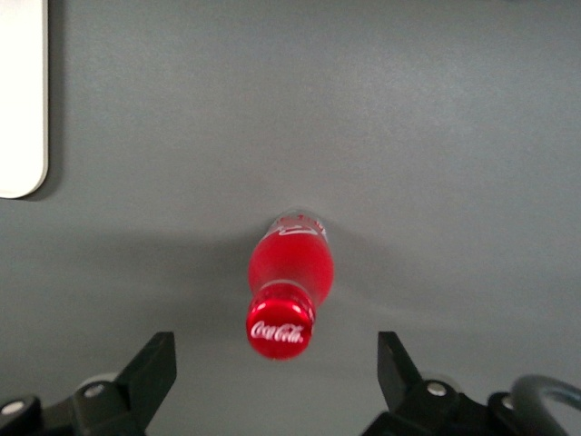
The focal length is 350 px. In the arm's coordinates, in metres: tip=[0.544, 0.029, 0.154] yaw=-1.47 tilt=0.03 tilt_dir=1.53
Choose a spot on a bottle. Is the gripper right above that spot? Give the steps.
Bottle: pixel (291, 261)
Spot straight below the gripper: (272, 338)
Error right in the picture ≈ 0.008 m
Error up in the picture ≈ 0.025 m
Picture right, in the arm's axes = (cos(yaw), sin(yaw)) = (cos(-1.47), sin(-1.47)) = (0.101, -0.995)
Picture up, in the arm's axes = (-sin(yaw), cos(yaw)) = (0.995, 0.101)
Move = error right · picture right + error up · picture up = 0.008 · (0.101, -0.995) + 0.025 · (0.995, 0.101) = (0.026, -0.005) m
Goal = tip + move = (0.544, 0.029) + (0.026, -0.005) = (0.570, 0.024) m
Length of the move = √(0.026² + (-0.005)²) = 0.026 m
Lined up (within 0.02 m)? 0.026 ≥ 0.02, so no
